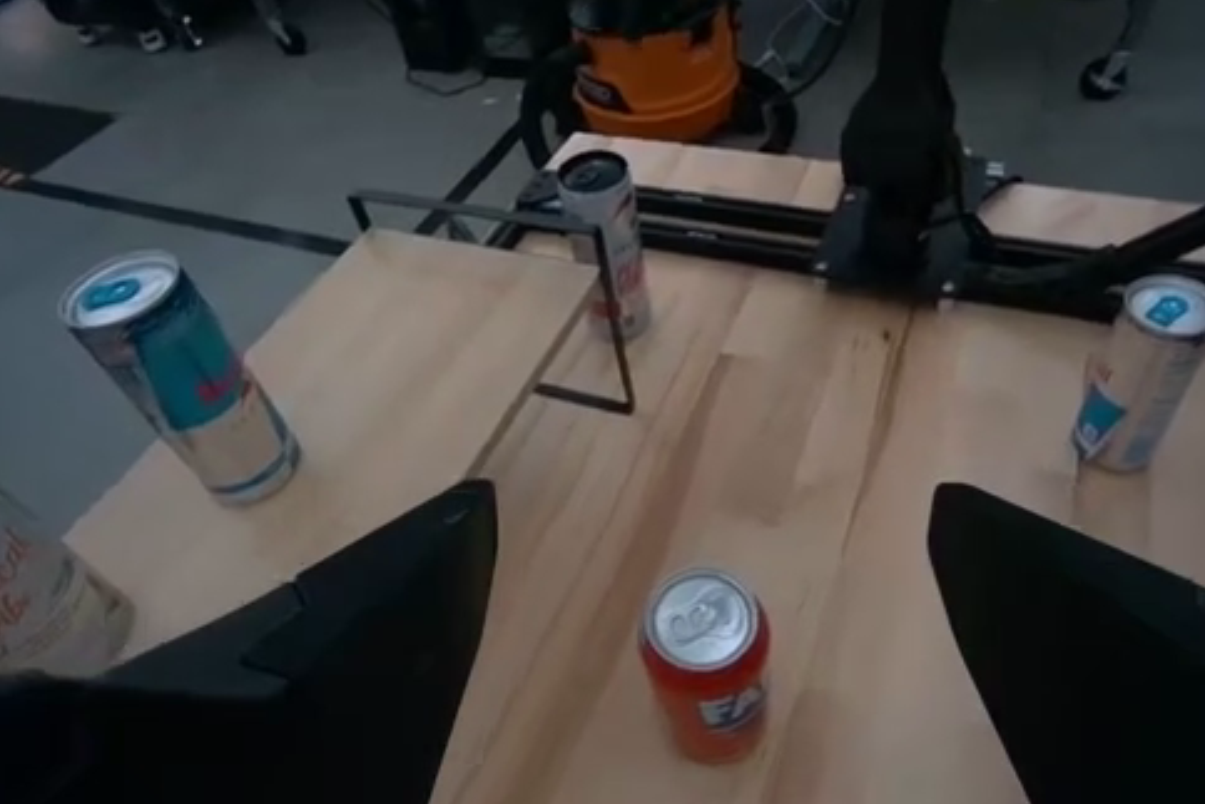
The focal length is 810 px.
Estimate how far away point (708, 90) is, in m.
2.356
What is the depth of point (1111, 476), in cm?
55.7
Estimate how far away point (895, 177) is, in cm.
62.5
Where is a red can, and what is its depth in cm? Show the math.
Position in the image: (705, 626)
Edges: (646, 664), (765, 664)
Size in the image = 765 - 646 = 119 px
Real size ≈ 5.7 cm
Depth = focal length · real size / size in the image = 810 · 5.7 / 119 = 38.8 cm
